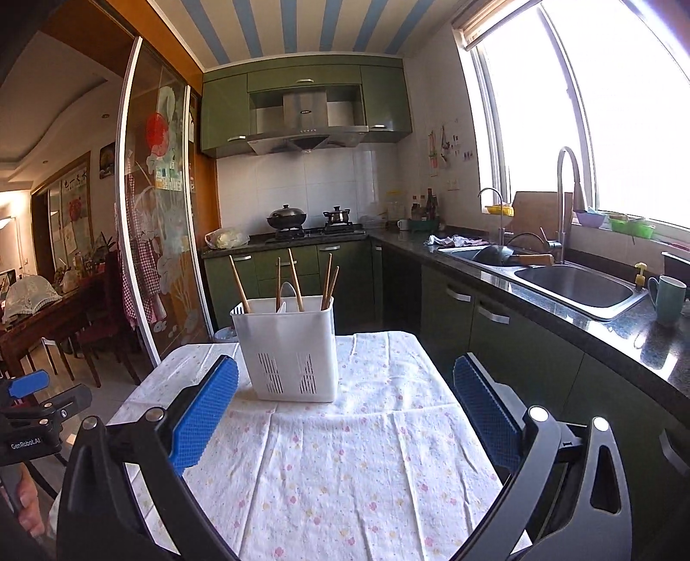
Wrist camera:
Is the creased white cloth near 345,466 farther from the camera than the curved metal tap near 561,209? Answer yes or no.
no

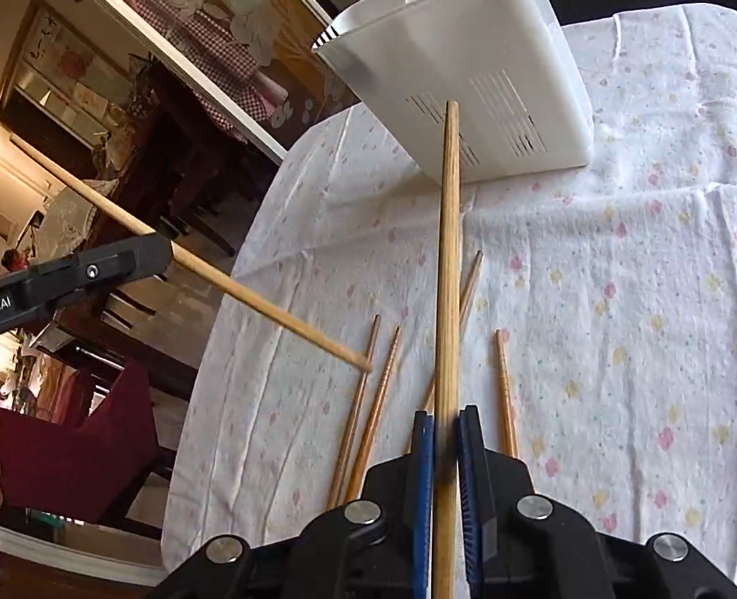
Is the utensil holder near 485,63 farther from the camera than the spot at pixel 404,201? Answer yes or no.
no

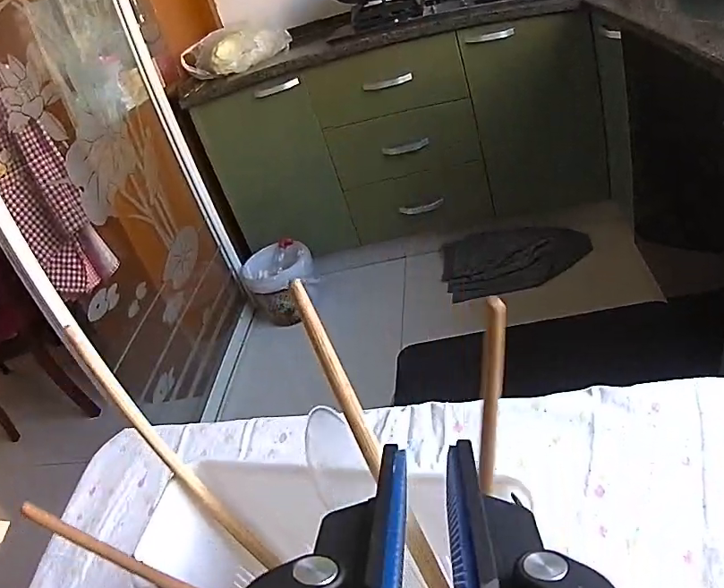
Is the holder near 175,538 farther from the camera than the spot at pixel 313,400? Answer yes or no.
no

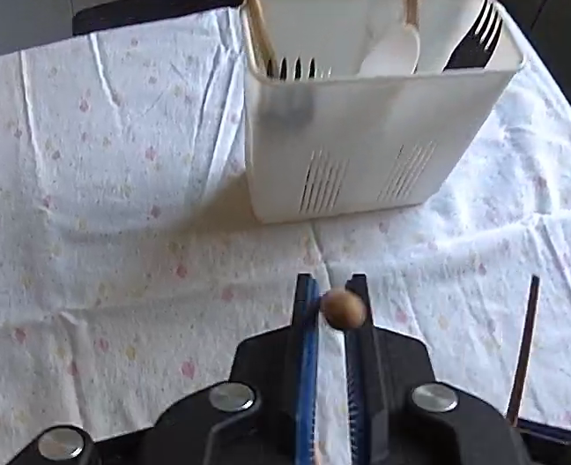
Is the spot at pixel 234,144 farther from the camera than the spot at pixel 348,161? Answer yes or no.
yes

